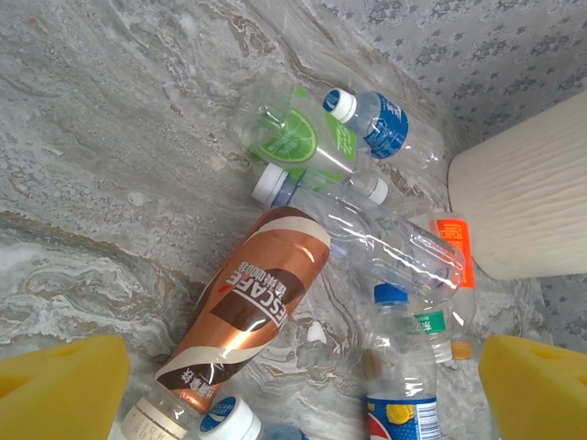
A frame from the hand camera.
Q1. Which way, left or right in the camera's view, would the blue-capped bottle at (399, 367) move if kicked on the side turned away from the green-labelled bottle at (293, 137)?
A1. left

Q2. If this photo were flipped upside down, would the green-labelled bottle at (293, 137) appear below the blue-capped bottle at (399, 367)?
A2. yes

